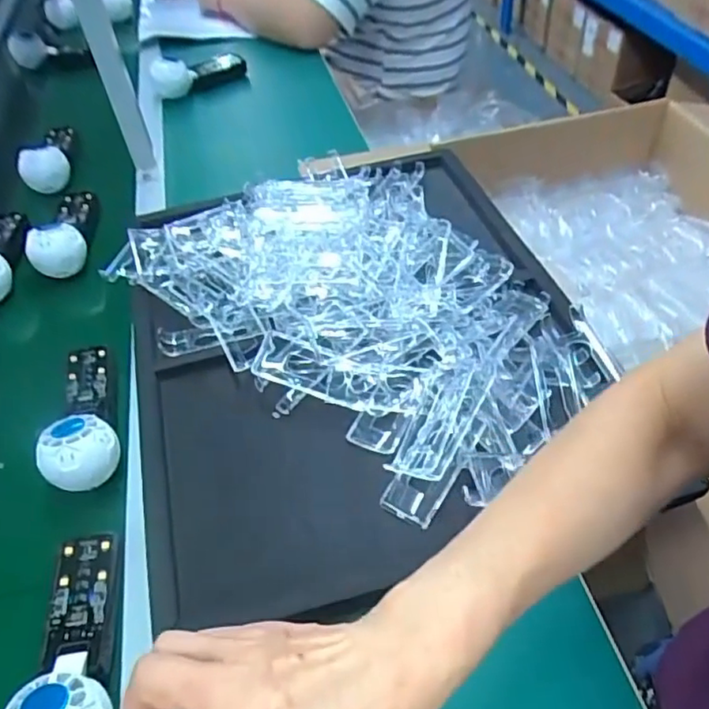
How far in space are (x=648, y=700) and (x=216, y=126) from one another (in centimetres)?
118.1

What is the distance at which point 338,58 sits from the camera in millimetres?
1482

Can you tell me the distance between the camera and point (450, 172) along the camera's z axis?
81.9cm

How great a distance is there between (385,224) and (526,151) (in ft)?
1.397

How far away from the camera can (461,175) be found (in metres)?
0.824

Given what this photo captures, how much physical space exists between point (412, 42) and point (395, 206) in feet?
2.893

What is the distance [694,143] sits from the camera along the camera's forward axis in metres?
0.978

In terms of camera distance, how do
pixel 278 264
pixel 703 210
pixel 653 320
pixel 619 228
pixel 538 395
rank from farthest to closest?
1. pixel 703 210
2. pixel 619 228
3. pixel 653 320
4. pixel 278 264
5. pixel 538 395

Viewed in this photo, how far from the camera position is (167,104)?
3.783ft

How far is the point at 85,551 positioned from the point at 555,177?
0.857m

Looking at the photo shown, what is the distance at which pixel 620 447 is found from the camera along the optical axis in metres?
0.293

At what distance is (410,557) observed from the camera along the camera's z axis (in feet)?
1.430

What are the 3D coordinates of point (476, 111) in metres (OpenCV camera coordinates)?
(0.287, -0.567, 1.473)

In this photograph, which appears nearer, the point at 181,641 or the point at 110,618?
the point at 181,641

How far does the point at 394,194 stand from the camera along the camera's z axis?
75.1 cm

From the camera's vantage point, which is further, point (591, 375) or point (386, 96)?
point (386, 96)

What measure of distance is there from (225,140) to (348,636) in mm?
1185

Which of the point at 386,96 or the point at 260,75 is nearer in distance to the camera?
the point at 260,75

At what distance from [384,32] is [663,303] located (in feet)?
3.063

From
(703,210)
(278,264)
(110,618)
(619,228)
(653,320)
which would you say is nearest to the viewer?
(110,618)

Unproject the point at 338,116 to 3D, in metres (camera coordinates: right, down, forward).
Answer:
(-0.033, -0.502, 1.335)

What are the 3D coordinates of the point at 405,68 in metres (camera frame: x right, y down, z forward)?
(0.119, -0.661, 1.466)

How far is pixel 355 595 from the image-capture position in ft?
1.378
